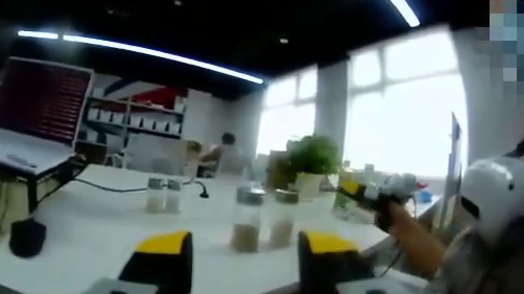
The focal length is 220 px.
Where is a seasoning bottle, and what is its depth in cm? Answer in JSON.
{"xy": [248, 197], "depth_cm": 39.3}
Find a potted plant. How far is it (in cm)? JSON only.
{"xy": [314, 154], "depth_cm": 118.6}
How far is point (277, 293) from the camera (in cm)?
25.3
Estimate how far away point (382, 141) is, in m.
2.377
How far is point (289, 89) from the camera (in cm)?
424.7
